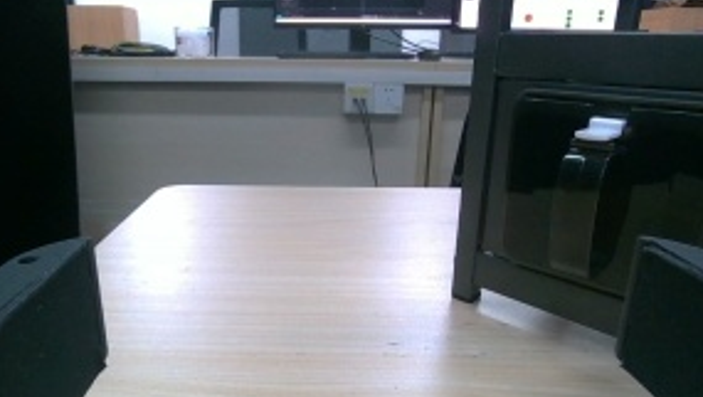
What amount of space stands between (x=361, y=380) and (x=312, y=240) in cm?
17.9

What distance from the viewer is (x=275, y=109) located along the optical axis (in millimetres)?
1453

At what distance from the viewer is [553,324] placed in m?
0.296

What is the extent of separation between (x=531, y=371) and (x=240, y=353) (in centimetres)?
13.5

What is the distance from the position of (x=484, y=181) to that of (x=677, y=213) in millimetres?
90

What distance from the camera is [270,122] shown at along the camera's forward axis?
1.460m

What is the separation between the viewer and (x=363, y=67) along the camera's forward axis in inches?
55.79

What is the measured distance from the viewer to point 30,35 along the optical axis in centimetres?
115.9

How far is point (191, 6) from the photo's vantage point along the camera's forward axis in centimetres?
373.0

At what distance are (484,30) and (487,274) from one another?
0.128 metres

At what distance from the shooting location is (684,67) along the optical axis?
0.221 meters

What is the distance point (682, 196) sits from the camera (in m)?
0.226

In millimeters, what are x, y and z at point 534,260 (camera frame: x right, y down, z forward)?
(91, 31, 277)

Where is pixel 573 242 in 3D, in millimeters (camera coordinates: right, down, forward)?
(98, 20, 247)

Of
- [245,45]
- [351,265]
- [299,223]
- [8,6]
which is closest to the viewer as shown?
[351,265]

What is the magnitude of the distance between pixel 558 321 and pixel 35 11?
127.8 centimetres

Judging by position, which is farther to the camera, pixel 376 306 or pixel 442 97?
pixel 442 97

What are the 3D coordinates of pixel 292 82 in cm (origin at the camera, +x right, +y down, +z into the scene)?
(-16.0, -30.9, 143.5)

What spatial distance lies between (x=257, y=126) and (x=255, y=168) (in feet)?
0.386

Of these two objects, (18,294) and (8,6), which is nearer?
(18,294)

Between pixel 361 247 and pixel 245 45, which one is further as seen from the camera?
pixel 245 45

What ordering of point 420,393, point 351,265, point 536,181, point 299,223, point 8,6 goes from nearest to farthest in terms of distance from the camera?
point 420,393 → point 536,181 → point 351,265 → point 299,223 → point 8,6

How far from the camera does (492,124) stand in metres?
0.283
